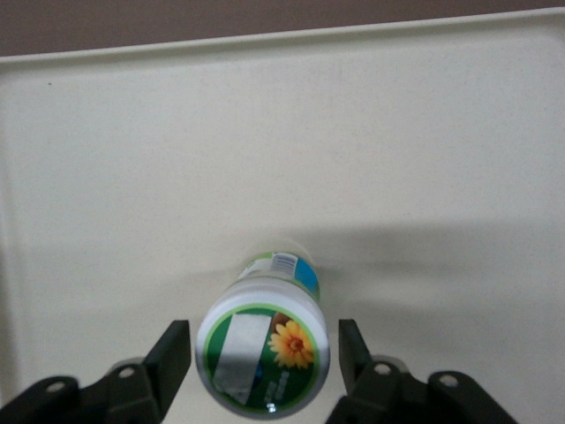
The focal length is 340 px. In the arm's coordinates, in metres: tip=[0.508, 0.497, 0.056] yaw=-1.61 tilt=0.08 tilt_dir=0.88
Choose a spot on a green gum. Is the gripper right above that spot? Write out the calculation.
Green gum: at (266, 350)
Spot straight below the gripper: (265, 329)
Error right in the image ~ 0.003 m
Error up in the image ~ 0.000 m
Image right, in the arm's axes = (cos(yaw), sin(yaw)) = (cos(-1.61), sin(-1.61)) = (-0.039, -0.999)
Image up, in the arm's axes = (-sin(yaw), cos(yaw)) = (0.999, -0.039)
Move = error right * image right + error up * image up = 0.003 * (-0.039, -0.999) + 0.000 * (0.999, -0.039) = (0.000, -0.003) m
New position = tip + move = (0.508, 0.497) + (0.000, -0.003) = (0.508, 0.494) m
Length of the move = sqrt(0.000**2 + (-0.003)**2) = 0.003 m
Lined up (within 0.02 m)? 0.003 < 0.02, so yes
